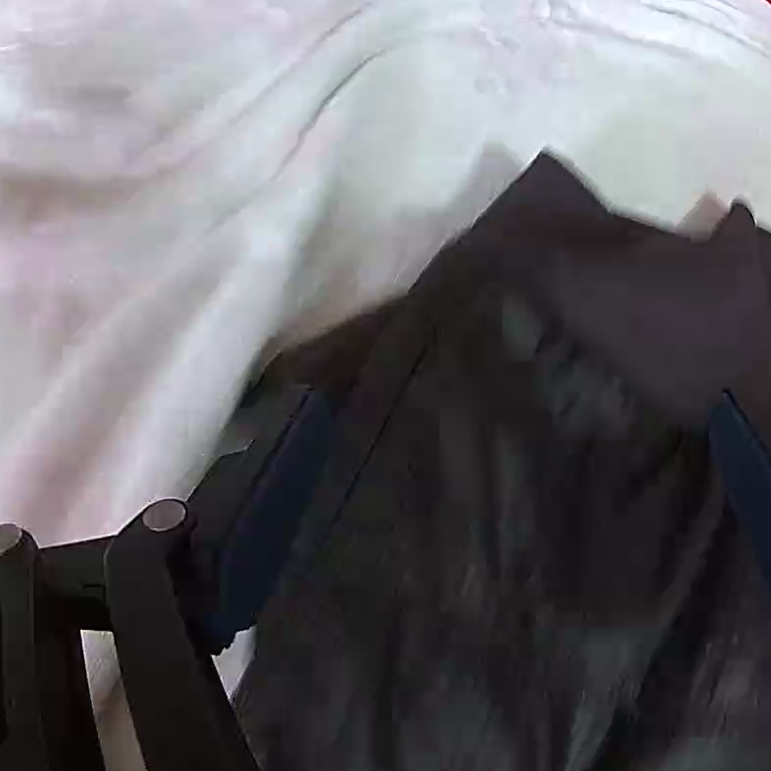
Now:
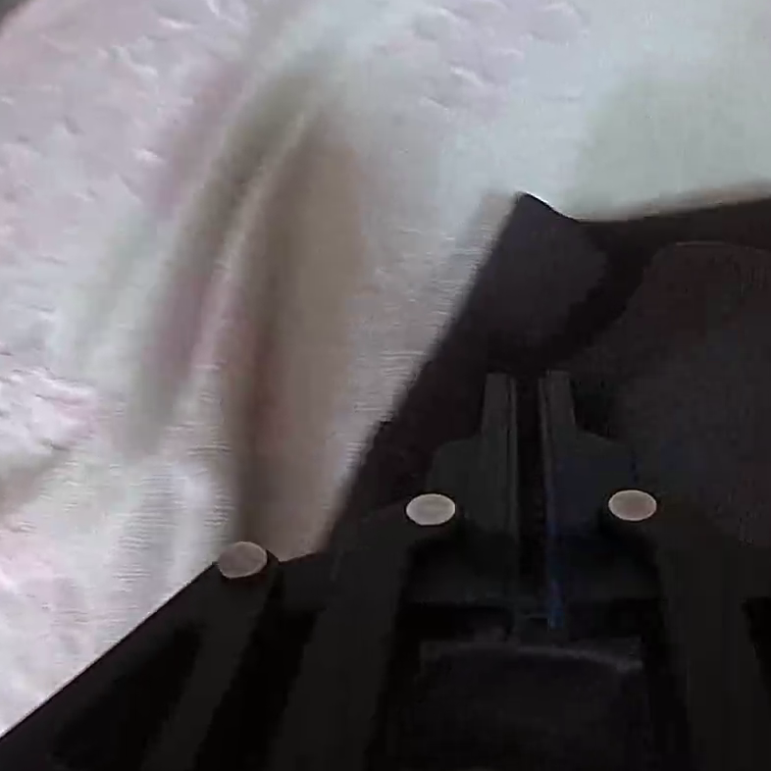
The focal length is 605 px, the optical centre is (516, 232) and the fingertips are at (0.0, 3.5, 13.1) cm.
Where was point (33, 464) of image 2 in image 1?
[100, 183]
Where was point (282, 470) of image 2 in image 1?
[333, 258]
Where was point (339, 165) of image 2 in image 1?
[410, 90]
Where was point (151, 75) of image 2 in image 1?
out of view
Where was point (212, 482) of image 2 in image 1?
[291, 246]
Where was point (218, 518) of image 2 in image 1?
[285, 275]
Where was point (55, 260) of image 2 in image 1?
[155, 46]
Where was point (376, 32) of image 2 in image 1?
[449, 23]
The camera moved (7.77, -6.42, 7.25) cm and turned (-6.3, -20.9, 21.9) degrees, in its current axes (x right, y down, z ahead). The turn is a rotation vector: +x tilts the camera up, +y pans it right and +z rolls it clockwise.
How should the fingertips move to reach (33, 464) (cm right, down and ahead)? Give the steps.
Same point in image 1: (100, 183)
Lens distortion: too large to triangulate
Depth by eye ≈ 14.1 cm
Right of the camera ≈ -16.0 cm
Down from the camera ≈ 7.7 cm
Offset = (right, down, depth) - fingertips = (-16.0, 7.7, 14.1) - (0.0, 3.5, 13.1) = (-16.0, 4.2, 1.0) cm
Would the fingertips close on that exact spot? no
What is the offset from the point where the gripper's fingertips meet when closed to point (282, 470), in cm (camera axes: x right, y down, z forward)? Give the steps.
Same point in image 1: (333, 258)
Lens distortion: large, but it mostly cancels out here
With the camera's turn undone = (333, 258) rotated by (6.3, 20.9, -21.9) degrees = (564, 215)
Shift in x = 564 - 282 = 282 px
Pixels from centre = 564 - 516 = 48 px
Depth = (focal length * move right - pixels from centre * move ahead) / shift = (605 * 7.77 - 48 * 7.25) / 282 = (4700.85 - 348) / 282 = 4352.85 / 282 = 15.4 cm
Right of the camera ≈ -6.7 cm
Down from the camera ≈ 6.8 cm
Offset = (right, down, depth) - fingertips = (-6.7, 6.8, 15.4) - (0.0, 3.5, 13.1) = (-6.7, 3.3, 2.3) cm
Would the fingertips close on that exact spot? no
